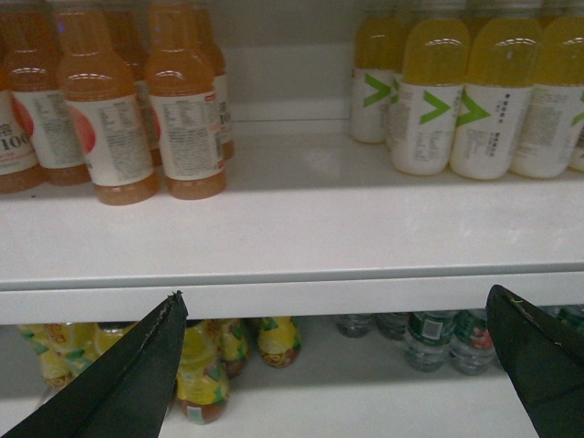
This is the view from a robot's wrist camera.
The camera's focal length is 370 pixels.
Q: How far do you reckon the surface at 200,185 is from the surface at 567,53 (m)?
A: 0.38 metres.
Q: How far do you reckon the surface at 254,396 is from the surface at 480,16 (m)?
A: 0.53 metres.
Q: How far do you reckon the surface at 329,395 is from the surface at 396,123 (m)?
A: 0.37 metres.
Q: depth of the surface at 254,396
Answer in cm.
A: 51 centimetres.
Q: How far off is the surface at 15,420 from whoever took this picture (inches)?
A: 19 inches.
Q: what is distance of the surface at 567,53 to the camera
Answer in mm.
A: 352 millimetres.
